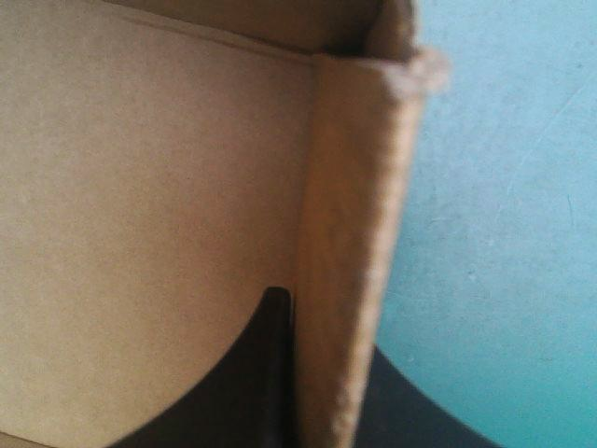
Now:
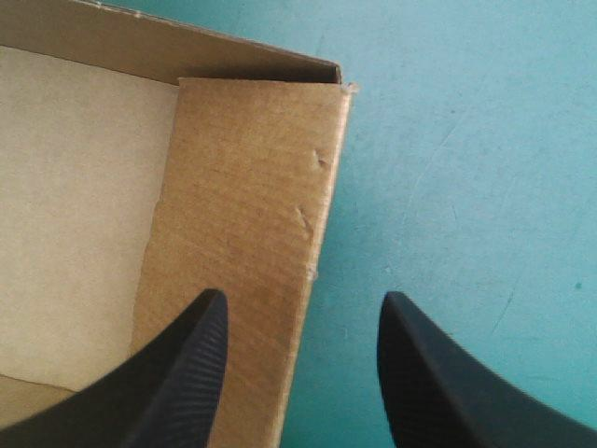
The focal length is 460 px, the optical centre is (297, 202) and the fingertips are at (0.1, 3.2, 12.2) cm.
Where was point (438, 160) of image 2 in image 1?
[554, 132]
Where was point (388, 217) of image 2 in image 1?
[478, 208]
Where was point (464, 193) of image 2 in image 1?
[584, 179]
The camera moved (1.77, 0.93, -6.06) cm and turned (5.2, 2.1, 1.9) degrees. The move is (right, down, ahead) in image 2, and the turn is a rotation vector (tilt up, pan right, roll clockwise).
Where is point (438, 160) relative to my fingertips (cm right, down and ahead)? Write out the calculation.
Match in image 1: (554, 132)
Lens distortion: small
Without the rotation = (554, 132) rotated by (-5.2, -2.1, -1.9) degrees = (528, 167)
Parallax in x = 528 - 438 = 90 px
Pixels from centre = 528 - 297 = 231 px
Depth = (focal length × move right - pixels from centre × move ahead) / parallax = (460 × 1.77 - 231 × (-6.06)) / 90 = (814.2 - (-1399.86)) / 90 = 2214.06 / 90 = 24.6 cm
Right of the camera = (x - centre x) × depth / focal length = (438 - 297) × 24.6 / 460 = 7.5 cm
Down from the camera = (y - centre y) × depth / focal length = (160 - 202) × 24.6 / 460 = -2.2 cm
Offset = (right, down, depth) - fingertips = (7.5, -2.2, 24.6) - (0.1, 3.2, 12.2) = (7.4, -5.4, 12.4) cm
Would closing now pinch that exact spot? no
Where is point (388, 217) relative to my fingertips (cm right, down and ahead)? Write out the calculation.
Match in image 1: (478, 208)
Lens distortion: small
Without the rotation = (478, 208) rotated by (-5.2, -2.1, -1.9) degrees = (460, 244)
Parallax in x = 460 - 388 = 72 px
Pixels from centre = 460 - 297 = 163 px
Depth = (focal length × move right - pixels from centre × move ahead) / parallax = (460 × 1.77 - 163 × (-6.06)) / 72 = (814.2 - (-987.78)) / 72 = 1801.98 / 72 = 25.0 cm
Right of the camera = (x - centre x) × depth / focal length = (388 - 297) × 25.0 / 460 = 4.9 cm
Down from the camera = (y - centre y) × depth / focal length = (217 - 202) × 25.0 / 460 = 0.8 cm
Offset = (right, down, depth) - fingertips = (4.9, 0.8, 25.0) - (0.1, 3.2, 12.2) = (4.8, -2.4, 12.8) cm
Would closing now pinch that exact spot? no
